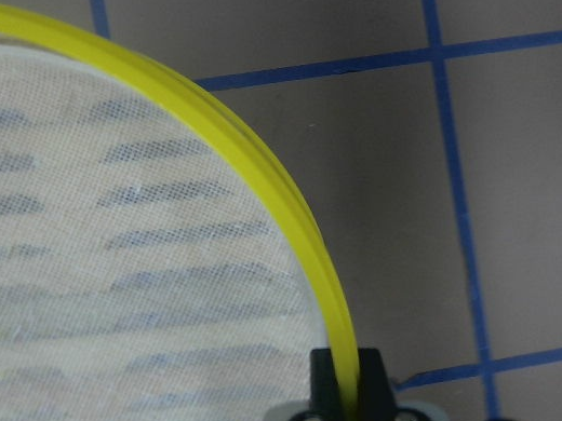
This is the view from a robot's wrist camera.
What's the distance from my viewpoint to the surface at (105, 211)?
17.1 cm from the camera.

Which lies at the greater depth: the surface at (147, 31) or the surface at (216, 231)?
The surface at (147, 31), by depth.

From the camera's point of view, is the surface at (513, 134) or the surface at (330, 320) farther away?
the surface at (513, 134)

